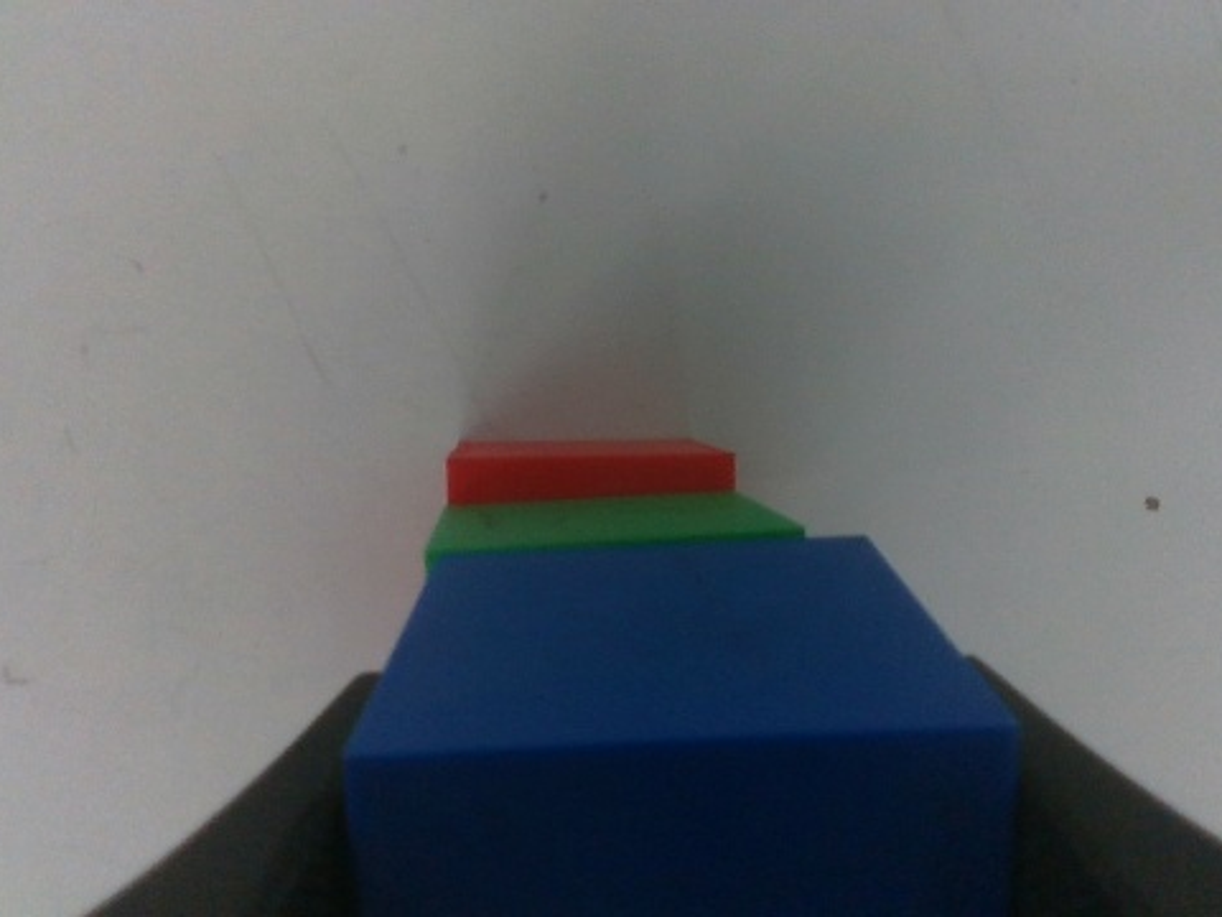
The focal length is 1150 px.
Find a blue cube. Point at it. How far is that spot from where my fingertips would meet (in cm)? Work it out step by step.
Where the fingertips would meet: pixel (671, 759), depth: about 11.9 cm
Blue cube: pixel (688, 729), depth: about 9.3 cm
Forward = object depth - fingertip depth = 9.3 - 11.9 = -2.6 cm
Right of the fingertips: about 0.0 cm
Down from the fingertips: about -0.9 cm
Total distance = sqrt(forward^2 + right^2 + down^2) = sqrt((-2.6)^2 + 0.0^2 + (-0.9)^2) = 2.8 cm
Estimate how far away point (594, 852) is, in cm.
9.1
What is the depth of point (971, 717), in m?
0.100
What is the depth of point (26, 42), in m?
0.224
